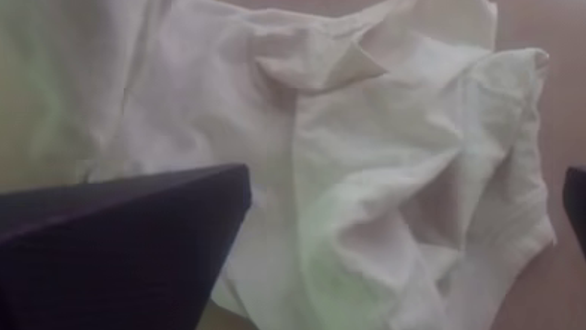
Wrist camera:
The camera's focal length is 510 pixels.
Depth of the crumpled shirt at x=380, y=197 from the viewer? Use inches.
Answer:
11.2 in.
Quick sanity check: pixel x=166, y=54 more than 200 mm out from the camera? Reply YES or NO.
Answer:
YES.
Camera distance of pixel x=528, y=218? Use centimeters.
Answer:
30.8 cm.
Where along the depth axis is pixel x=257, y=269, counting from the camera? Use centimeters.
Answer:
33.2 cm.
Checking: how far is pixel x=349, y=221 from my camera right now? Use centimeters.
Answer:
27.9 cm.
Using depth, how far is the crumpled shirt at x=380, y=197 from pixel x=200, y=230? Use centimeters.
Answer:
20.0 cm.
